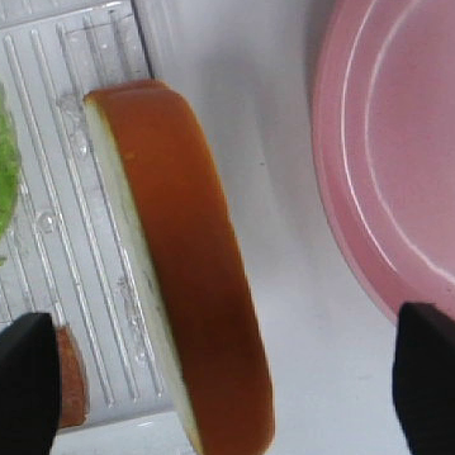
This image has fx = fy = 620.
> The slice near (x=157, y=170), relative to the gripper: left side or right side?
left
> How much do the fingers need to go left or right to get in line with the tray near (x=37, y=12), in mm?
72 millimetres left
